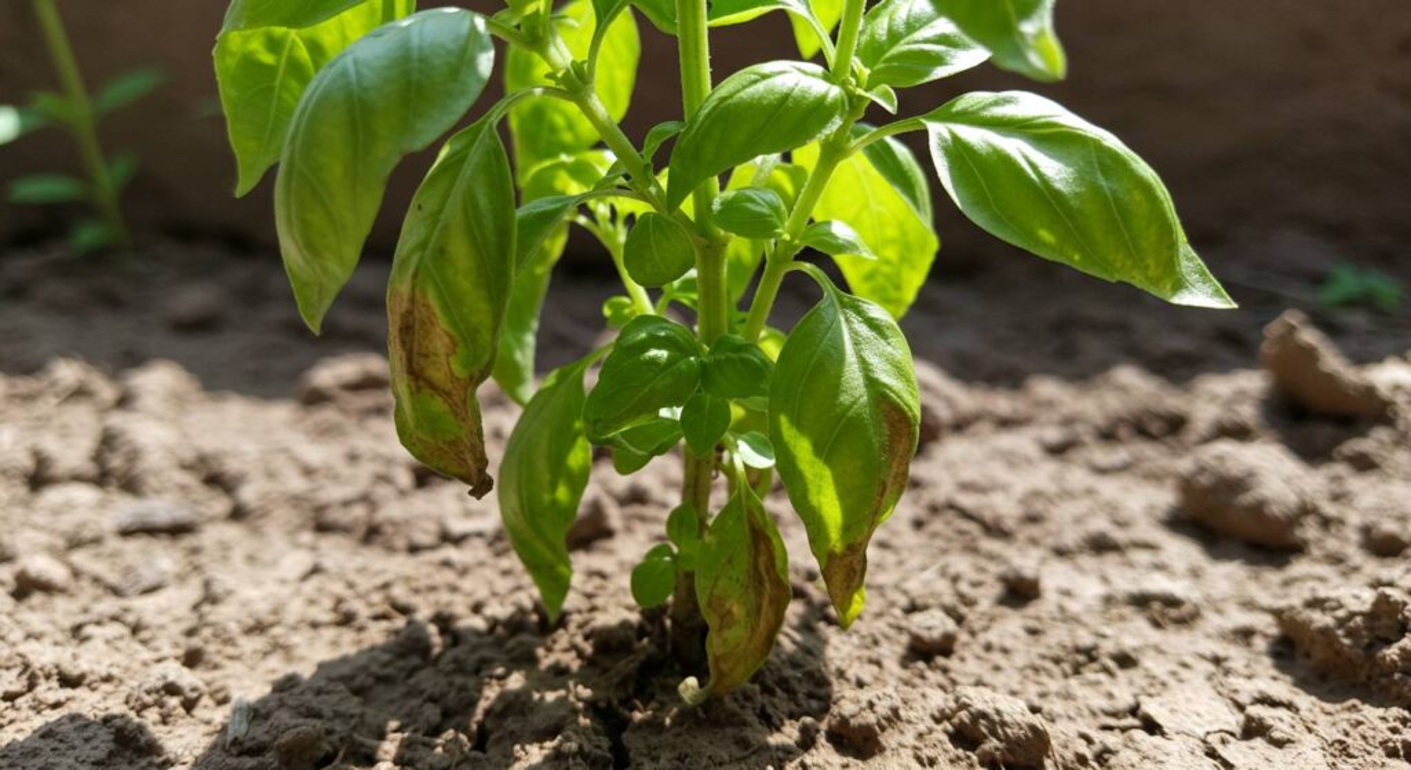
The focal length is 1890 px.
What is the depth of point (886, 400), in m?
0.32
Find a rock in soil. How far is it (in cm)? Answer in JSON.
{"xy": [1249, 492], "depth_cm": 43.7}
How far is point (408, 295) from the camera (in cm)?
31.3
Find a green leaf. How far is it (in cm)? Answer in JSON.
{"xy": [452, 302], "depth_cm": 31.3}
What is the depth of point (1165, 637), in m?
0.40
